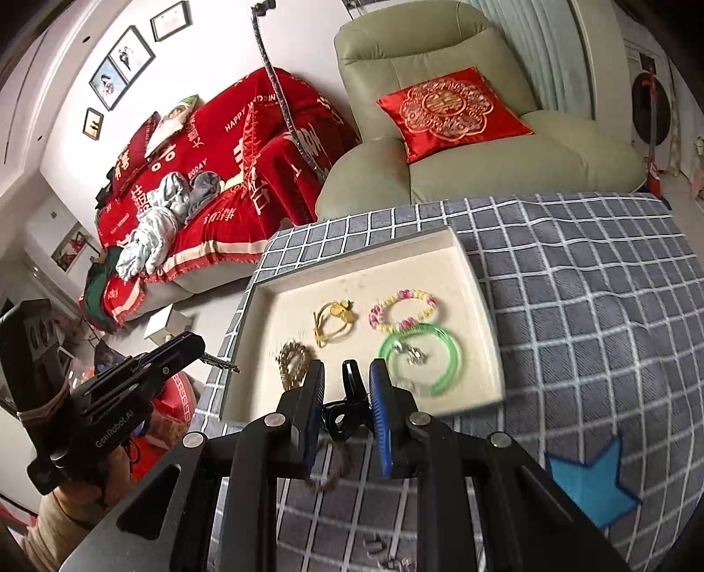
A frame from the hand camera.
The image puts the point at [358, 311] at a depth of 31.7cm.
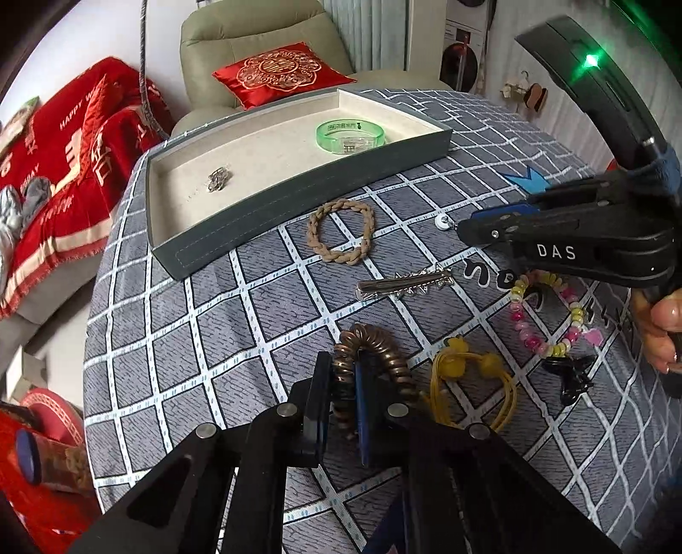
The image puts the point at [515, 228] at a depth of 10.3cm.
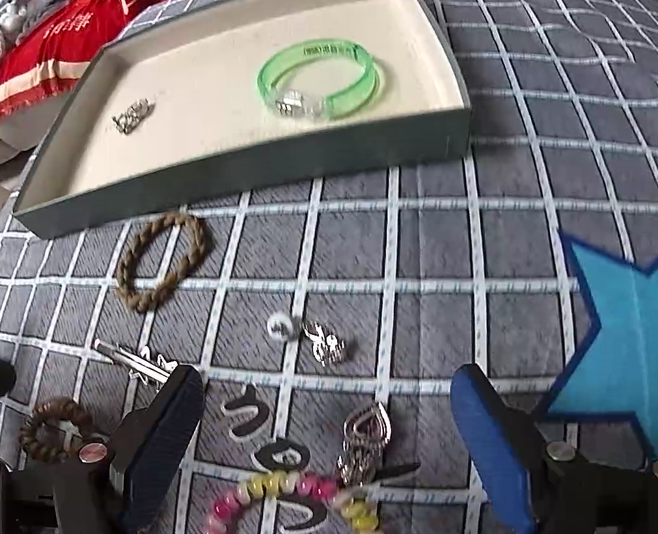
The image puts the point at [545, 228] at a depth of 16.8cm.
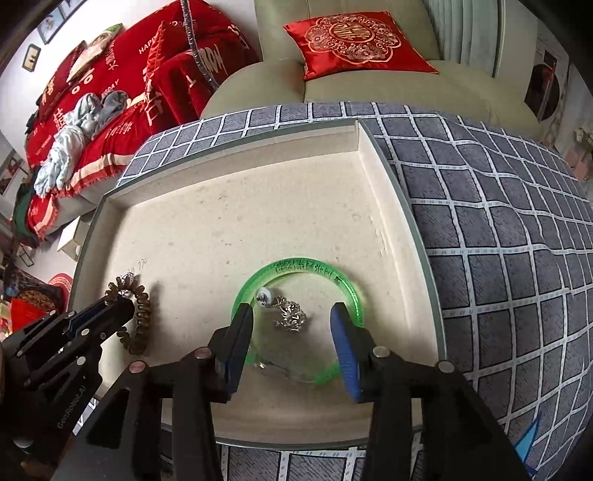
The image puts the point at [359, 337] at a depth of 8.7cm.
